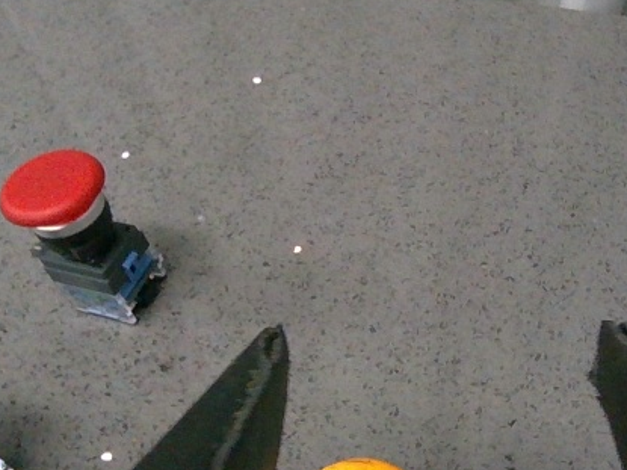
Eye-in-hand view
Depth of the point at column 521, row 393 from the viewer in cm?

23.9 cm

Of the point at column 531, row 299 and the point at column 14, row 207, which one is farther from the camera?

the point at column 531, row 299

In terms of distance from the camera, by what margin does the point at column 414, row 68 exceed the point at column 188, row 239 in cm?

7.5 cm

